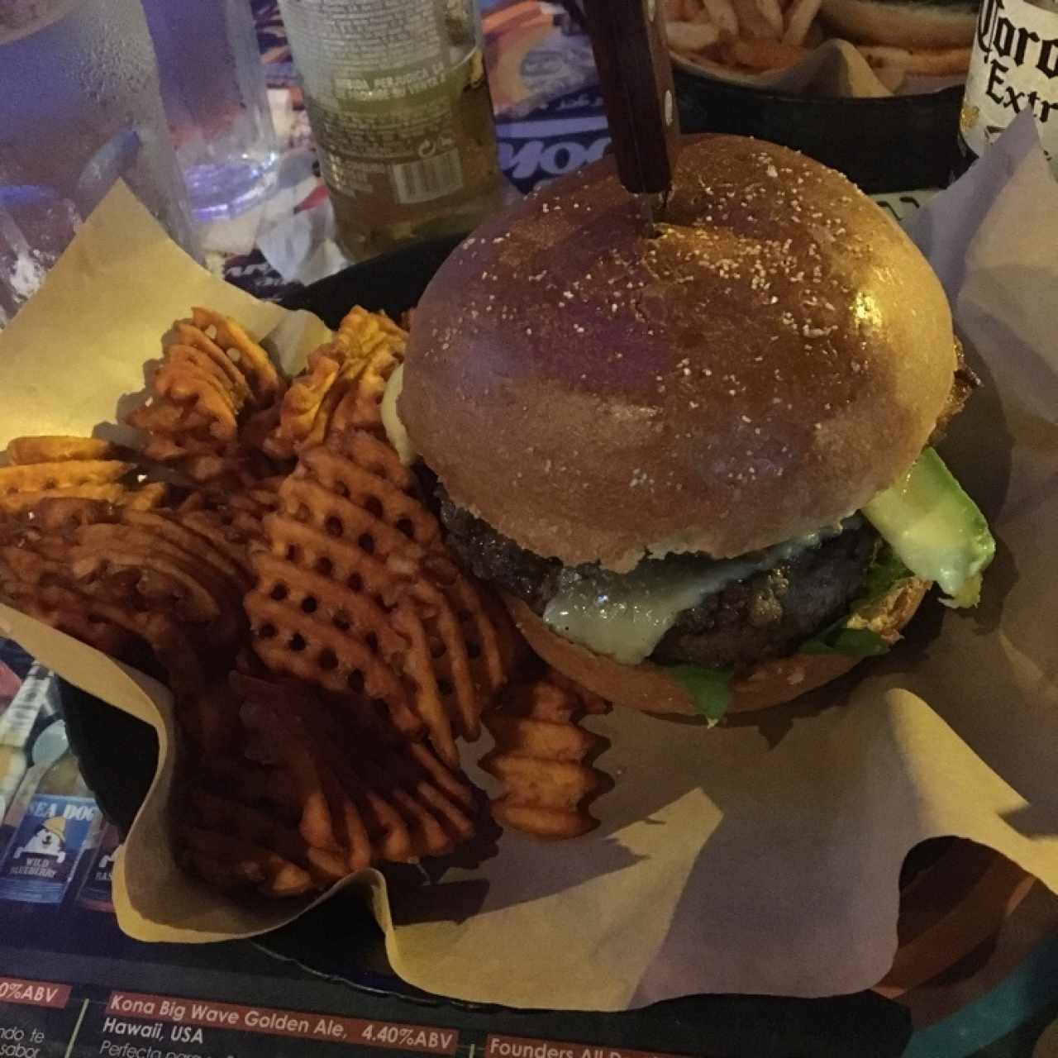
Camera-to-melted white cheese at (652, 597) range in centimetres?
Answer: 36.0 cm
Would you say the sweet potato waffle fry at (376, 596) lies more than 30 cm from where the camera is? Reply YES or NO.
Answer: YES
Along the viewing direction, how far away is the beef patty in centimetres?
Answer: 35.9 cm
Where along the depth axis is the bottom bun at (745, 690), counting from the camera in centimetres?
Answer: 37.3 cm
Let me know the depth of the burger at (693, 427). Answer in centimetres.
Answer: 33.1 cm
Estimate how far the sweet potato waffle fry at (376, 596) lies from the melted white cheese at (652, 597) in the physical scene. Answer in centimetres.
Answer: 6.3 cm
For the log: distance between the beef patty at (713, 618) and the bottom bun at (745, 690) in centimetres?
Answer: 2.3 cm
